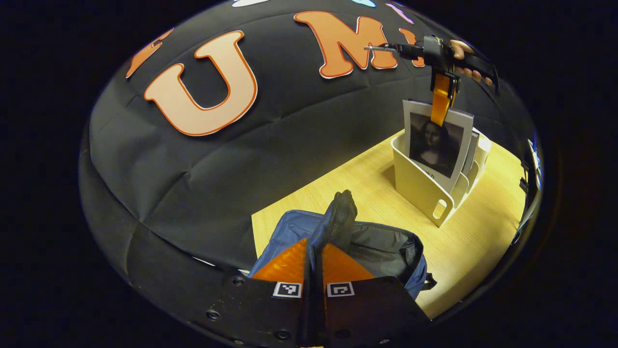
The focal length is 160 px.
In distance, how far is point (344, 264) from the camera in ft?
0.305

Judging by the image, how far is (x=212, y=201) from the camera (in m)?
0.488

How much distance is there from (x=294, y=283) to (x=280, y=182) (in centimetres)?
52.5

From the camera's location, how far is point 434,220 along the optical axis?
31.3 centimetres

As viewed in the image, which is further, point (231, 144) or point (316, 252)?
point (231, 144)

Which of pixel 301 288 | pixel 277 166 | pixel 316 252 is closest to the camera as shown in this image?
pixel 301 288

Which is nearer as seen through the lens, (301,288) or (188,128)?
(301,288)

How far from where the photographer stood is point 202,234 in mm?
466

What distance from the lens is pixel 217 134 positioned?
376 mm

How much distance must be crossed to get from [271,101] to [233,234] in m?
0.596

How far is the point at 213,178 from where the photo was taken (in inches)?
17.76

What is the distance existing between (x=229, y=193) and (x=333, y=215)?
0.484m

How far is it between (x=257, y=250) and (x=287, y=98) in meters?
0.582

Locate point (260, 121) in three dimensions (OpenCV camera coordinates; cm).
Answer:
(-13.5, -18.8, 39.7)

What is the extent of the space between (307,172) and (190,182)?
438 millimetres

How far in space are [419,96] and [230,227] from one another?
44.91 inches

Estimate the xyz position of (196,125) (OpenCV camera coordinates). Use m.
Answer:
(-0.313, -0.169, 0.325)

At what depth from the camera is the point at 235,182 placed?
0.499 m

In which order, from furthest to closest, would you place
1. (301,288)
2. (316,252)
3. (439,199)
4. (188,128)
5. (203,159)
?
(203,159) → (188,128) → (439,199) → (316,252) → (301,288)

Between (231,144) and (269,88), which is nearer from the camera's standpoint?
(269,88)

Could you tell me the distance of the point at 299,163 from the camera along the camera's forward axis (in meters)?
0.552

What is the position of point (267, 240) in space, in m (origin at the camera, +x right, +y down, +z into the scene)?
(-0.151, 0.257, 0.516)

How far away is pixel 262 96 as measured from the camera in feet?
1.122
